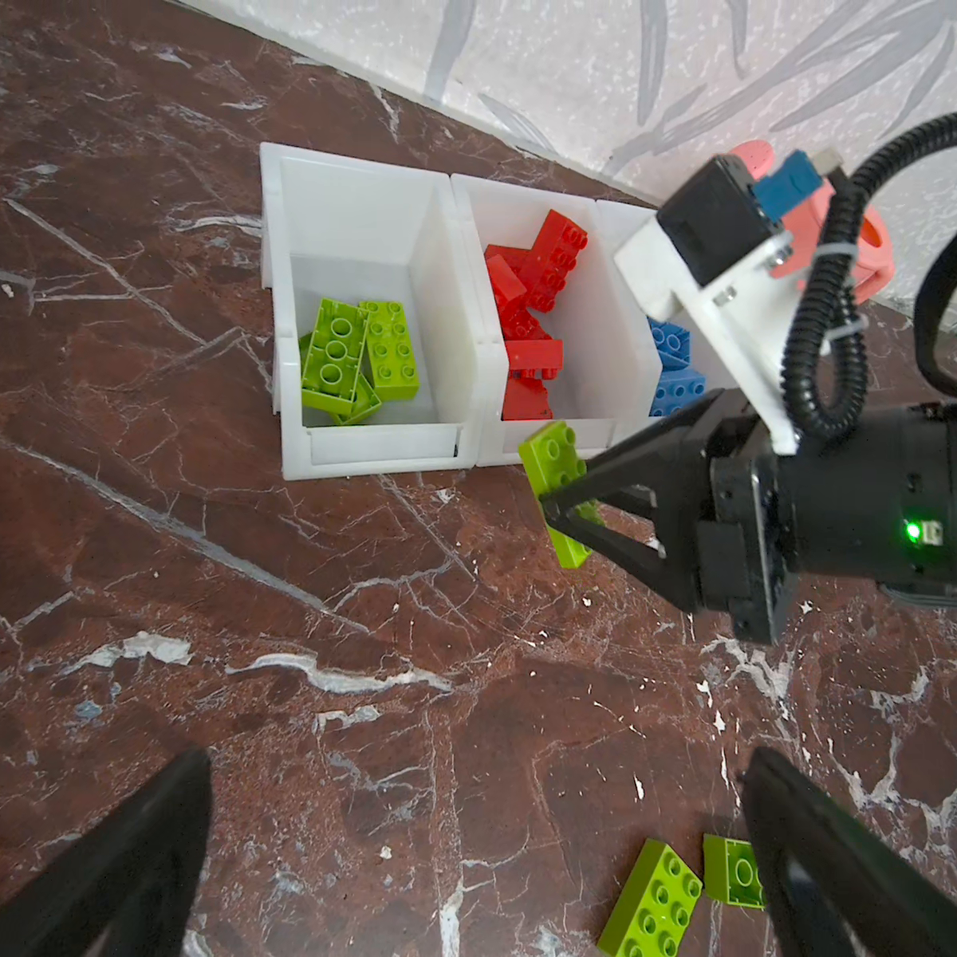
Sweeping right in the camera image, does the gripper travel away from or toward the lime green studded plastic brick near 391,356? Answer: away from
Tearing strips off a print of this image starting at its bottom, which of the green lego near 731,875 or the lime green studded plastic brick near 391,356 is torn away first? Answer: the green lego
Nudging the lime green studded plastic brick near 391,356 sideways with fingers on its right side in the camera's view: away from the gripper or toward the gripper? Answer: away from the gripper
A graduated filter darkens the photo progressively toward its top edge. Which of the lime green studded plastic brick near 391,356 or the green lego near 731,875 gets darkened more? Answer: the lime green studded plastic brick
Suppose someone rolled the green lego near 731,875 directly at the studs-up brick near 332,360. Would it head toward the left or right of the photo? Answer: left
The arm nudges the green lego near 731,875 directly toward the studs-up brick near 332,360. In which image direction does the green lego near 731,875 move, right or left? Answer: left
